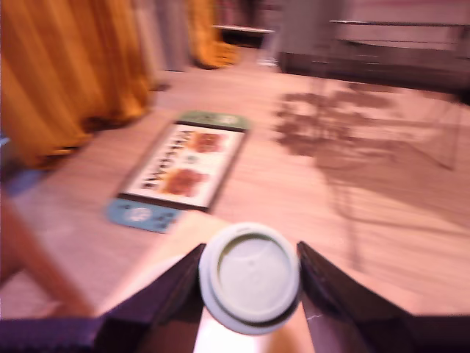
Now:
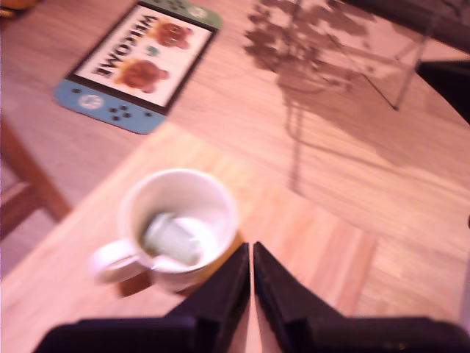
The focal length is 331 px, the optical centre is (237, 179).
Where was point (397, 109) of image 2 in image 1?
[452, 169]
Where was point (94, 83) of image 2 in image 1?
[140, 197]
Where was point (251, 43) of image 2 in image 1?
[283, 135]
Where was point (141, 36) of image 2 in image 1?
[181, 148]
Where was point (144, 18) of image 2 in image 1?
[183, 133]
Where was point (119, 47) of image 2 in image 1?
[162, 161]
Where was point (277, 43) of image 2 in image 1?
[308, 130]
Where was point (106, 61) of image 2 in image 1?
[152, 175]
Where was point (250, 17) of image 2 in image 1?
[278, 114]
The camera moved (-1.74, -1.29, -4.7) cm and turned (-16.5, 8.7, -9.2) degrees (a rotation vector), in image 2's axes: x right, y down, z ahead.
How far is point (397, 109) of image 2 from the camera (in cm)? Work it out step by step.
Same point in image 1: (452, 169)
Lens distortion: small
Without the rotation = (452, 169) rotated by (16.5, -8.7, 9.2) degrees = (399, 105)
Disparity in y = 105 - 109 = -4 px, too small to triangulate
Depth by eye ≈ 157.7 cm
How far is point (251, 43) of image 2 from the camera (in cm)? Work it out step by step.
Same point in image 1: (283, 135)
Lens distortion: small
Without the rotation = (283, 135) rotated by (16.5, -8.7, 9.2) degrees = (249, 37)
Disparity in y = 37 - 43 = -6 px, too small to triangulate
Depth by eye ≈ 164.7 cm
